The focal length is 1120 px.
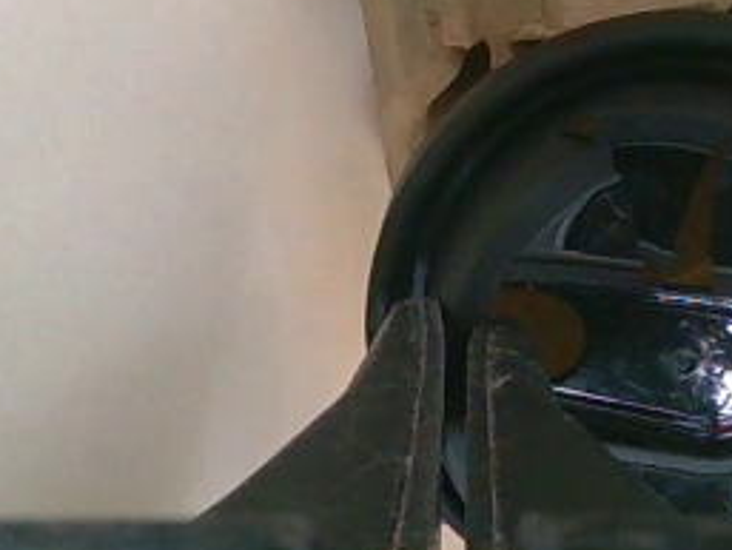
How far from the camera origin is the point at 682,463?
0.148 metres

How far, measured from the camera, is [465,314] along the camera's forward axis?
142mm

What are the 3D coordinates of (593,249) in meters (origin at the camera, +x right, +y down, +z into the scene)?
(0.030, -0.003, 0.143)

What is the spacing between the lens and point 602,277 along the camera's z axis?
5.67 inches

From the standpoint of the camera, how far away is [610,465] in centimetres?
9.0

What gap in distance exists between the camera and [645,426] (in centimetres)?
14.8

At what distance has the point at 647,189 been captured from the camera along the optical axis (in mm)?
140

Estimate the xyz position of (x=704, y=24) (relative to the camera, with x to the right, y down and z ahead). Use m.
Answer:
(0.044, -0.033, 0.139)

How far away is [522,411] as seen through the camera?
0.103m

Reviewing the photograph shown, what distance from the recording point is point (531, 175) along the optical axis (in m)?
0.140

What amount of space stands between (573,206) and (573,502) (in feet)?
0.213

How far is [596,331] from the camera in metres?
0.146

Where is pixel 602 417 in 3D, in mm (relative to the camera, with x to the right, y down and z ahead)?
(32, 19, 149)
